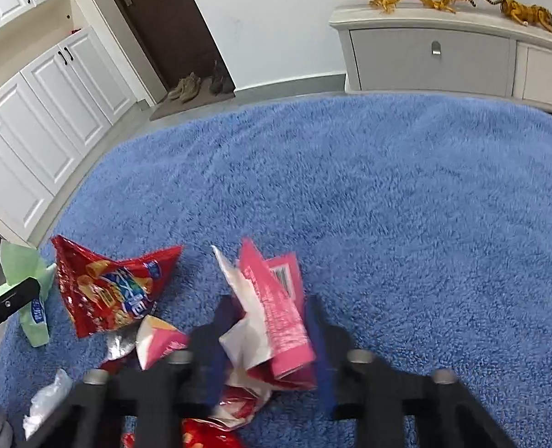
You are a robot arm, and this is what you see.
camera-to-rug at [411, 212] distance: 15 centimetres
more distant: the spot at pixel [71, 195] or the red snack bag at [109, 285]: The spot at pixel [71, 195]
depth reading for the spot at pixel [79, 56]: 139 centimetres
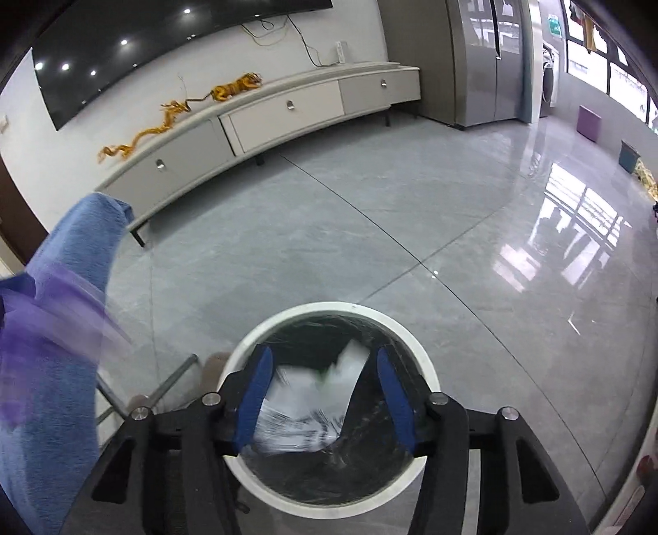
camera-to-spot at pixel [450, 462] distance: 5 centimetres
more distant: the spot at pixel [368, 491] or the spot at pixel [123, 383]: The spot at pixel [123, 383]
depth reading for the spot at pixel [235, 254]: 81 centimetres
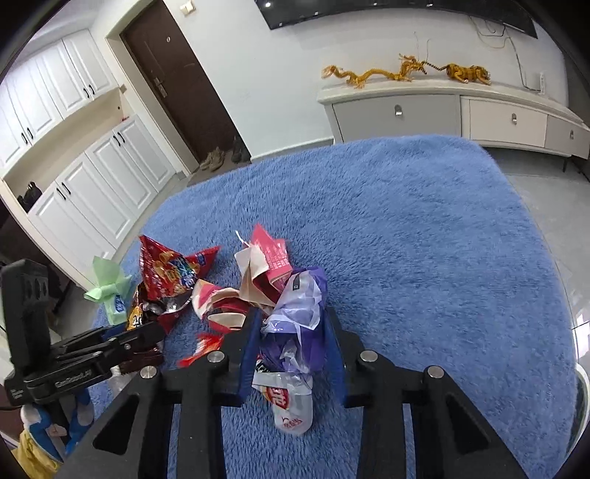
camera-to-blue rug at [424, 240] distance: 15 centimetres
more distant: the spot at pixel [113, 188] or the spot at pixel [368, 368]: The spot at pixel [113, 188]
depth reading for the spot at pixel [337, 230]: 19 centimetres
